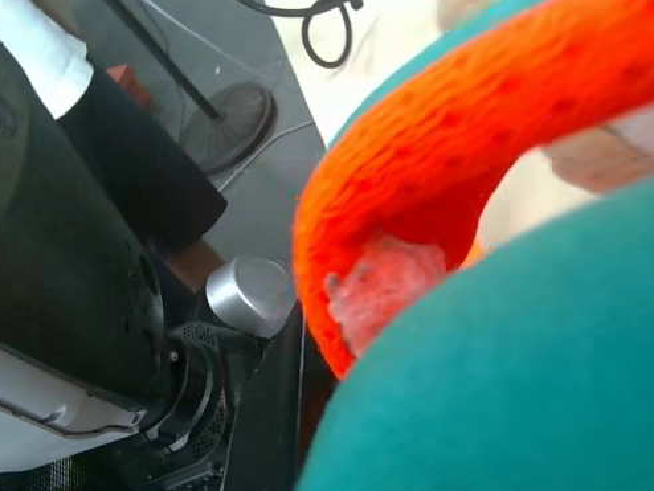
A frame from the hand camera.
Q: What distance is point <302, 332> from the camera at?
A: roughly 7.0 cm
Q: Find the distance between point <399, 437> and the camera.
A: roughly 5.6 cm
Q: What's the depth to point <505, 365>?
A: roughly 5.4 cm
